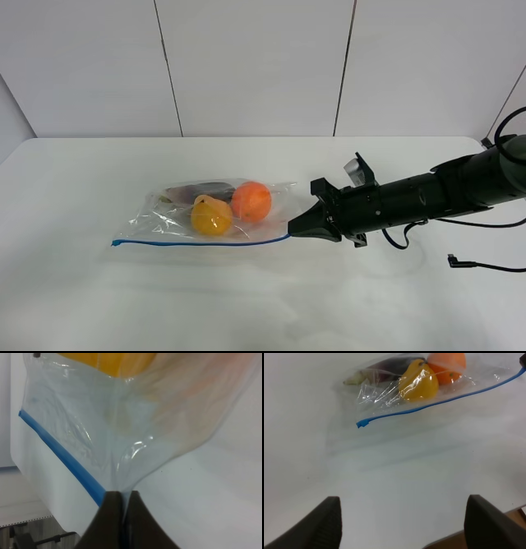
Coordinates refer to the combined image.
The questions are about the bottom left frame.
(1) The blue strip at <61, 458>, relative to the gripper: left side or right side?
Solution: left
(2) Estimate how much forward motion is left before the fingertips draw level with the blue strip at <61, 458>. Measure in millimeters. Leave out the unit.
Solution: 312
